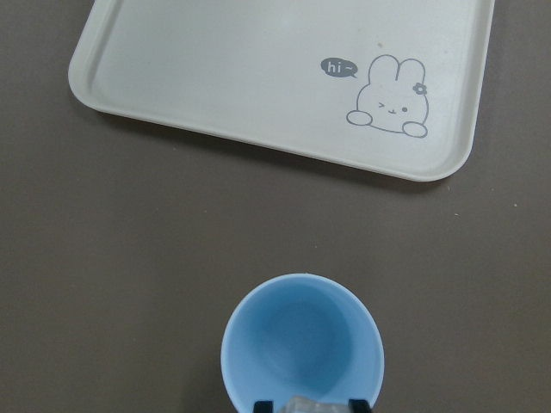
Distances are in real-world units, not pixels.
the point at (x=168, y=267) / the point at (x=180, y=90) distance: 13.7 centimeters
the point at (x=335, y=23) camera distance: 31.7 centimeters
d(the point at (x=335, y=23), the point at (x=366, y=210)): 15.3 centimeters
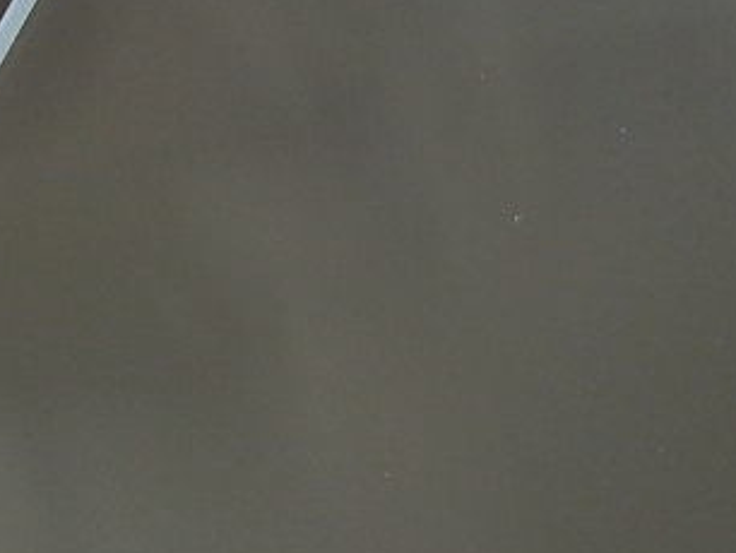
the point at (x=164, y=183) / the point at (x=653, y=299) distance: 16.2 centimeters
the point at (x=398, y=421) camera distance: 35.6 centimeters
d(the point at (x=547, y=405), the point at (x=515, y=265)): 4.5 centimeters
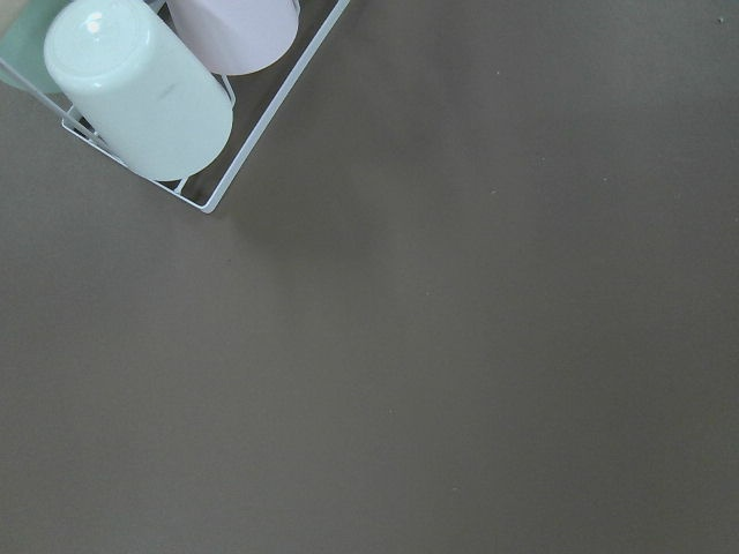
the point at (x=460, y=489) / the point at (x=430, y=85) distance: 30.1 centimeters
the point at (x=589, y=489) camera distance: 37.5 centimeters
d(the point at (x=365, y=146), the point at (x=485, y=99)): 9.9 centimeters
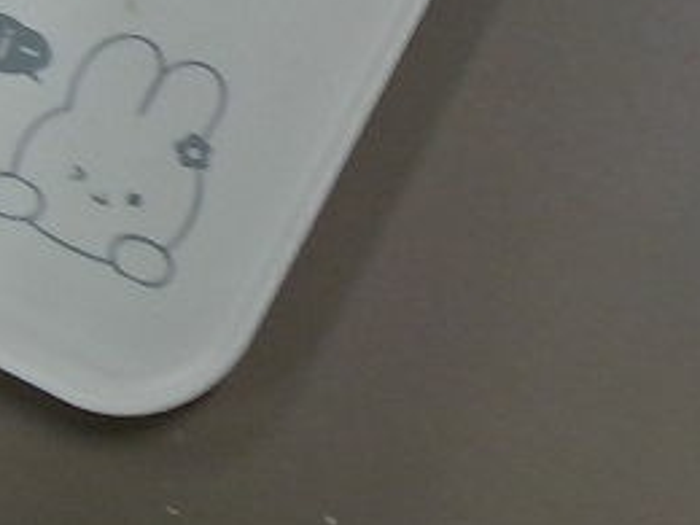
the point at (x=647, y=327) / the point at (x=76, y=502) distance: 15.9 centimeters
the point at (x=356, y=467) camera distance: 32.9 centimeters
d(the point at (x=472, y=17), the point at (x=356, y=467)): 12.9 centimeters
